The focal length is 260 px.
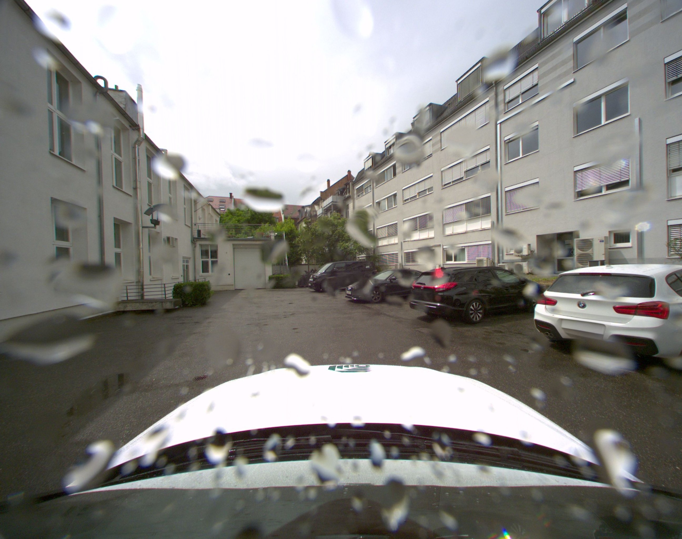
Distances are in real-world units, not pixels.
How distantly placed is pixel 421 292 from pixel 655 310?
414 cm

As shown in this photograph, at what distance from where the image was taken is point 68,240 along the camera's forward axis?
315 inches

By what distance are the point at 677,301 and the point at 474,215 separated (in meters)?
15.5

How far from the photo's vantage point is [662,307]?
3387mm

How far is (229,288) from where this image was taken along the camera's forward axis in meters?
20.0

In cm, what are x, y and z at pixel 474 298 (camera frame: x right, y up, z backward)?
(333, -77, -659)

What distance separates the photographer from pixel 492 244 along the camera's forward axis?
1657 centimetres

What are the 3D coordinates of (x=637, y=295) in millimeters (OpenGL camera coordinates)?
(4035, -374, -3529)

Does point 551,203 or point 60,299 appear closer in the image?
point 60,299

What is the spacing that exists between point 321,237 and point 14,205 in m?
24.3

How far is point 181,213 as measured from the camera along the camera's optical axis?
17.3m

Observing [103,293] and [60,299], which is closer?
[60,299]

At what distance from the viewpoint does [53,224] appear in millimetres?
6884

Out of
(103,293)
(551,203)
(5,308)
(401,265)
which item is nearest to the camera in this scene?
(5,308)

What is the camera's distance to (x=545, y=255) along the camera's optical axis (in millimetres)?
14280

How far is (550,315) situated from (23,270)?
36.5 feet

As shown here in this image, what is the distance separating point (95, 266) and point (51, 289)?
193cm

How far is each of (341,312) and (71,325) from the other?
25.0 feet

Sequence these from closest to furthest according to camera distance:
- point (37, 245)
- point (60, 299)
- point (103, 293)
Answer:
point (37, 245)
point (60, 299)
point (103, 293)

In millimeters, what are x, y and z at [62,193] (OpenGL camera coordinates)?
(-7966, 2064, -7182)

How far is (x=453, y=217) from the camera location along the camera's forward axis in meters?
19.4

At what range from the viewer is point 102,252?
8.67 metres

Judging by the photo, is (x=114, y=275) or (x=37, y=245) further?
(x=114, y=275)
